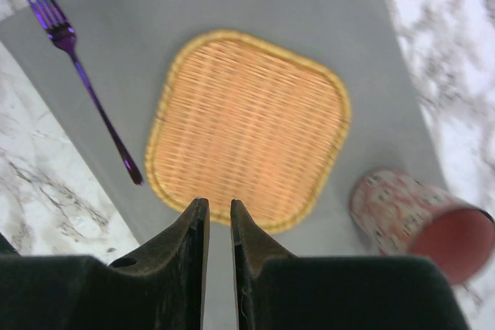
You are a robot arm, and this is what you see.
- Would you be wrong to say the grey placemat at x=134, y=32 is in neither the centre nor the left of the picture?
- yes
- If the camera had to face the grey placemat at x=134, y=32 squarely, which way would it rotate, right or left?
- left
